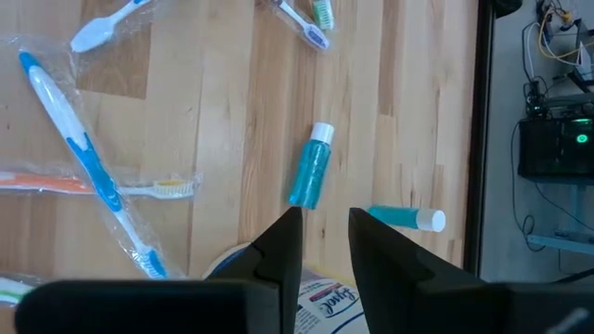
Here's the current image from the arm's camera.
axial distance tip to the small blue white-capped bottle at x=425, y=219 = 6.9 in
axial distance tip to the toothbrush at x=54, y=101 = 4.3 in
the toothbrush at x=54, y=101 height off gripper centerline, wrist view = up: 1.1 in
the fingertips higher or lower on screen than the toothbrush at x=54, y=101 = lower
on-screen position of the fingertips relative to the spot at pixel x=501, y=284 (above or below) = above
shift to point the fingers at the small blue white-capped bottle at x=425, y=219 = right: 4.8 in, down: 4.0 in
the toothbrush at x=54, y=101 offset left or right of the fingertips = left: 6.9 in
